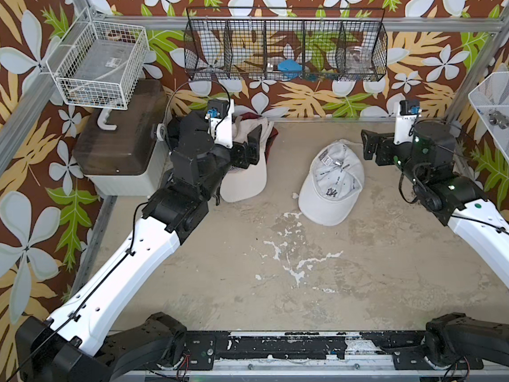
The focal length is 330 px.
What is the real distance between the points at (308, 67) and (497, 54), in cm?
58.3
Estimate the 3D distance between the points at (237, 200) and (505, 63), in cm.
90.3
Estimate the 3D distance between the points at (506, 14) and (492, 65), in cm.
16.1
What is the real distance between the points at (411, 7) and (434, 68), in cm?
25.8
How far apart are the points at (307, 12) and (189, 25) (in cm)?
33.8
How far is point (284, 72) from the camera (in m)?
0.94
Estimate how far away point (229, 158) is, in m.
0.62
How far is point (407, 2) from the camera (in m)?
0.92
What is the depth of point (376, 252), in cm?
92.1
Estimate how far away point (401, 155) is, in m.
0.66
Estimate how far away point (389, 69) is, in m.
1.10
